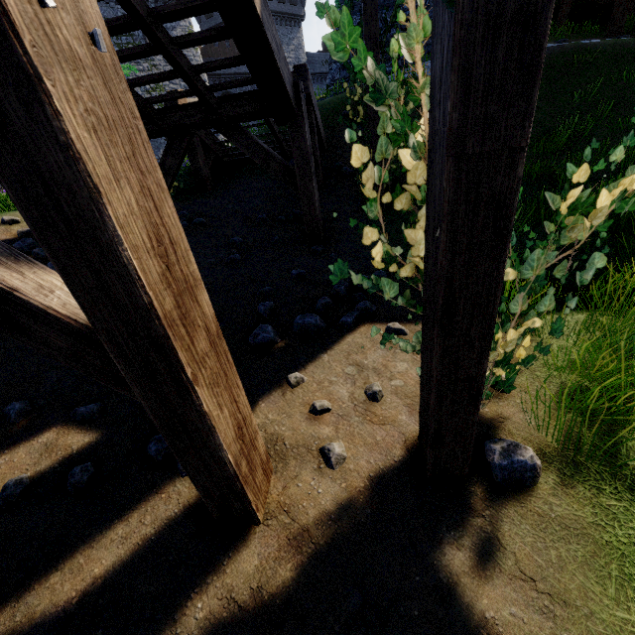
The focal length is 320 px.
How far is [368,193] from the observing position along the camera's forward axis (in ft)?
4.97

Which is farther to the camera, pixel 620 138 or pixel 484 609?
pixel 620 138

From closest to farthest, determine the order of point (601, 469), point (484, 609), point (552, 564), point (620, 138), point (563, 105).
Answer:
point (484, 609) → point (552, 564) → point (601, 469) → point (620, 138) → point (563, 105)

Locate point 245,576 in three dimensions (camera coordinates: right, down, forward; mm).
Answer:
(-394, 1423, 1741)

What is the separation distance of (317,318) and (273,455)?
1660 millimetres

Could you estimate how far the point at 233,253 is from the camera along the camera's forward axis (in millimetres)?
5629

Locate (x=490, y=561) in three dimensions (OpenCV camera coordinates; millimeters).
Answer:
(936, 1316, 1716)

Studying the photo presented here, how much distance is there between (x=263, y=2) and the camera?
134 inches

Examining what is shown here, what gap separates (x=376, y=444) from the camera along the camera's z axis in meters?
2.38

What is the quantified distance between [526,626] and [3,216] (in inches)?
312

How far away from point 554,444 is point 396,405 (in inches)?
43.0

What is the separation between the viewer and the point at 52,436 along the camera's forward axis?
2.57m

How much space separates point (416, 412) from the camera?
258cm

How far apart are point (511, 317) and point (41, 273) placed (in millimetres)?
3702

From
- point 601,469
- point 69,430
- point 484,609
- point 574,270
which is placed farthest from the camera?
point 574,270

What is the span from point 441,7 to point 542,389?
267cm

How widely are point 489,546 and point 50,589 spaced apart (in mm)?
2438

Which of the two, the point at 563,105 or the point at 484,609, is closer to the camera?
the point at 484,609

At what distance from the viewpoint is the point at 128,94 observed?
1.08 meters

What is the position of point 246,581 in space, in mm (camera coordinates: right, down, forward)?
(-385, 1435, 1723)

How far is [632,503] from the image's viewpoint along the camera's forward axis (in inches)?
72.5

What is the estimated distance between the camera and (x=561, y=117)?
840cm

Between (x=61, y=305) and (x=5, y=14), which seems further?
(x=61, y=305)
